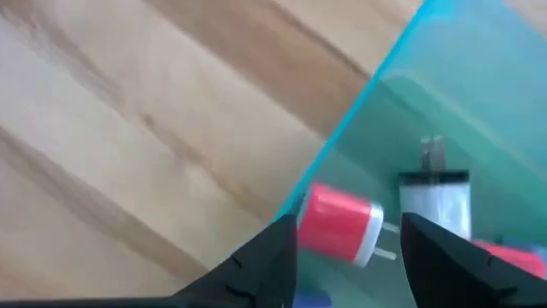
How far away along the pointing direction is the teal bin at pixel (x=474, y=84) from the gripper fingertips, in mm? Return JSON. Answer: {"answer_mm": 102}
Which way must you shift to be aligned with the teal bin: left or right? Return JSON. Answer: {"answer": "right"}
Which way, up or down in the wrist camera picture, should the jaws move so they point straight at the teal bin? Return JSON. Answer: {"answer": "up"}
